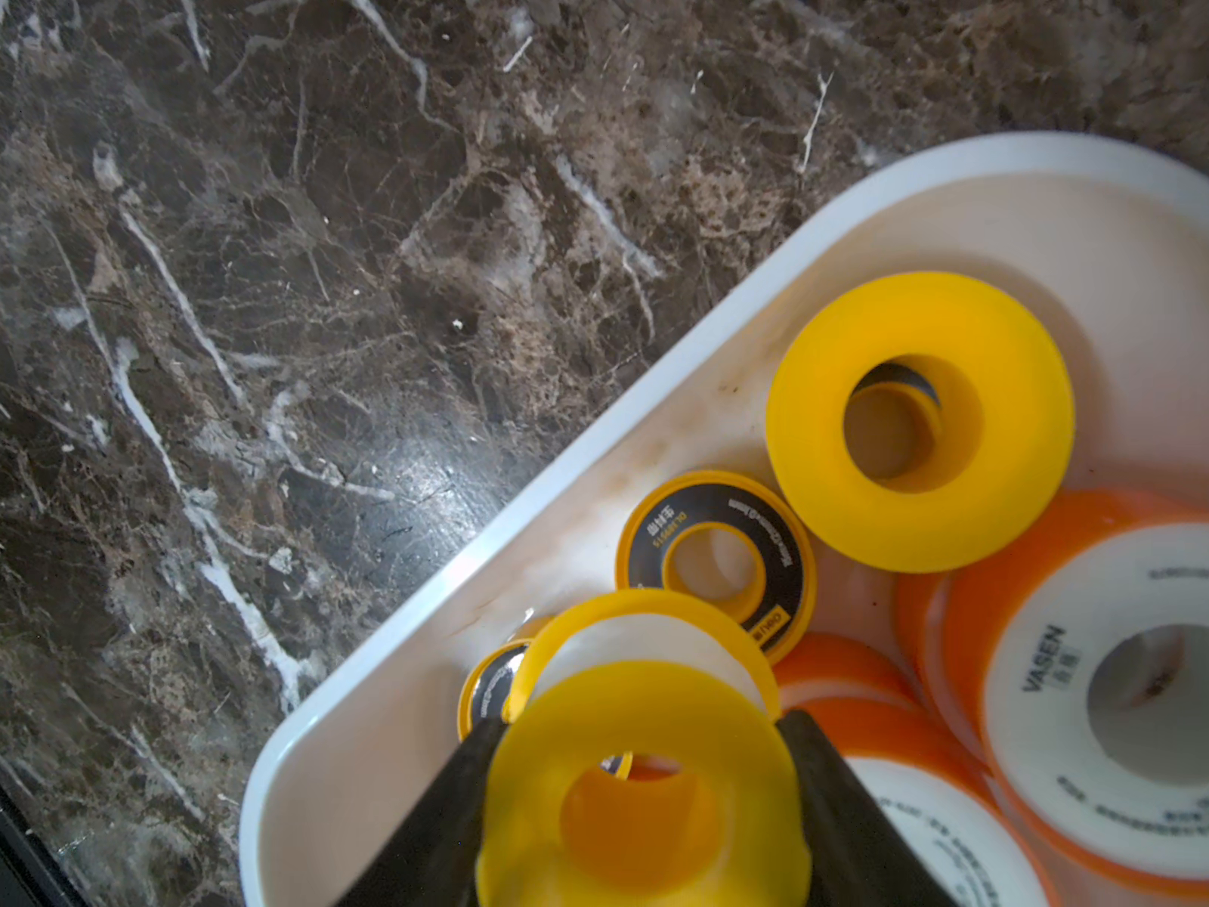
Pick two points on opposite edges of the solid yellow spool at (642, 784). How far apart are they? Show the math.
Actual span ≈ 4.6 cm
Edges: (487, 784), (796, 784)
Span in the image = 796 − 487 = 309 px
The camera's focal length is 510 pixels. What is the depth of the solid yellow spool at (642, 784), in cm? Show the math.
Distance = focal length × actual span / span in the image = 510 × 4.6 / 309 = 7.6 cm
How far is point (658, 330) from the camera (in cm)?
16.0
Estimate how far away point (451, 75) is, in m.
0.163
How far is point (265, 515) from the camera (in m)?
0.192
